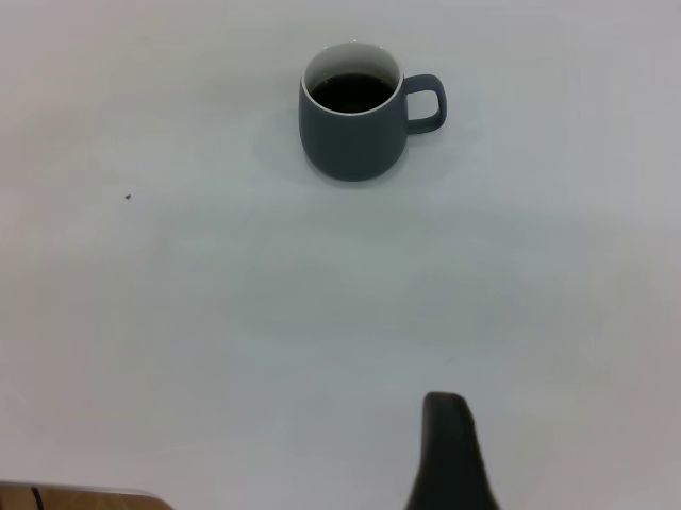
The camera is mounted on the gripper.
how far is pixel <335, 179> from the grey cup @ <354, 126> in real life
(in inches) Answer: 2.9
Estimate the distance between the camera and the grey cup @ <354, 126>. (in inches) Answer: 20.3
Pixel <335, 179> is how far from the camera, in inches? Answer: 22.9
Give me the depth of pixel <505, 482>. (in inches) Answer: 17.7
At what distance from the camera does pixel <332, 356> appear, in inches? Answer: 19.6
